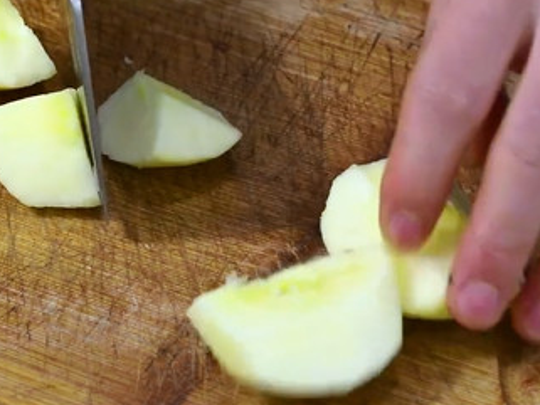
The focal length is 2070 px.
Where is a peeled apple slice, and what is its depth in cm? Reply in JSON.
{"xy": [307, 325], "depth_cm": 65.3}
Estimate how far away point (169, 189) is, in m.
0.733
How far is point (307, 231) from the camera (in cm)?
71.6
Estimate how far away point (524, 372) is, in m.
0.667
